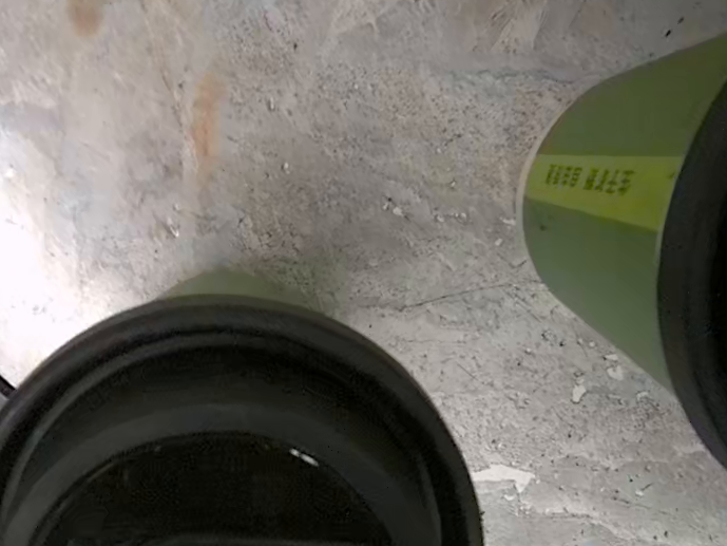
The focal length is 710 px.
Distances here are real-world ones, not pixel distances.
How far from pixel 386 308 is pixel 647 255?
0.099 m

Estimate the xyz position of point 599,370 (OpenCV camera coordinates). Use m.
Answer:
(0.072, 0.030, 0.239)

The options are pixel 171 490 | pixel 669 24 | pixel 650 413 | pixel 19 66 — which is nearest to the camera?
pixel 171 490

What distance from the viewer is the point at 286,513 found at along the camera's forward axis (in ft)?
0.328

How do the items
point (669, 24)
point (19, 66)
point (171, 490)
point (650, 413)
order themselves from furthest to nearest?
point (650, 413)
point (669, 24)
point (19, 66)
point (171, 490)

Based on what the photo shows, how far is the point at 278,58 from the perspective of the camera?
0.677 feet

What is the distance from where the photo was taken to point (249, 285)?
0.215 meters

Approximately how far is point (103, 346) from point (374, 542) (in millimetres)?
49

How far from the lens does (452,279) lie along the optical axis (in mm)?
226

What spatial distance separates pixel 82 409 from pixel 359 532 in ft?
0.146

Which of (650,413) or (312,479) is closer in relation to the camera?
(312,479)

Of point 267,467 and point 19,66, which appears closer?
point 267,467

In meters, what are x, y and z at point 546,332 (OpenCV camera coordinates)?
(0.054, 0.018, 0.234)

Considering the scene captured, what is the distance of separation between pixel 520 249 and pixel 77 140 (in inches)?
5.30

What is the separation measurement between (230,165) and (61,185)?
0.164ft

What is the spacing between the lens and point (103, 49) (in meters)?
0.197

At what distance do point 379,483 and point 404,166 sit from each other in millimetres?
130

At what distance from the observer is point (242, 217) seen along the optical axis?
8.33 inches

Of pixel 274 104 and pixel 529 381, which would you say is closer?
pixel 274 104

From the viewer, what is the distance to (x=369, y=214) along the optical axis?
0.218 meters

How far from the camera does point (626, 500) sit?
248 mm

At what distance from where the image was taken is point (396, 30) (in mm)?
211

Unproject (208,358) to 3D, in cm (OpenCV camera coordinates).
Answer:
(-2.4, 1.2, 10.6)
